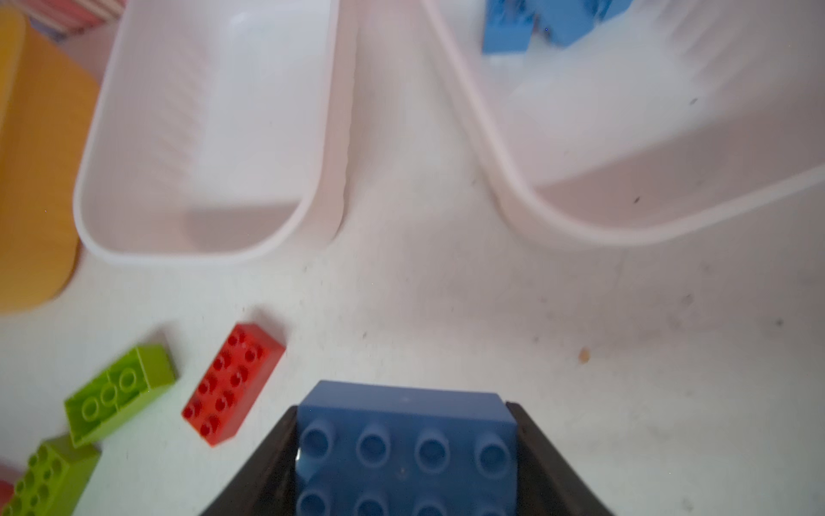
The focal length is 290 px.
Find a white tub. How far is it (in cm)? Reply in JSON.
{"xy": [637, 135], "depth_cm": 17.9}
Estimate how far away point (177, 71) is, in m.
0.229
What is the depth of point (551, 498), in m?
0.065
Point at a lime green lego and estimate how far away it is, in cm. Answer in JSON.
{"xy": [139, 377], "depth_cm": 19.6}
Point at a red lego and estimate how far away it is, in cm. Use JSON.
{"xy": [216, 411], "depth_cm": 17.7}
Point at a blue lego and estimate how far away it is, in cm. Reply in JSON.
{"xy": [508, 22], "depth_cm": 19.0}
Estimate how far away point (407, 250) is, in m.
0.198
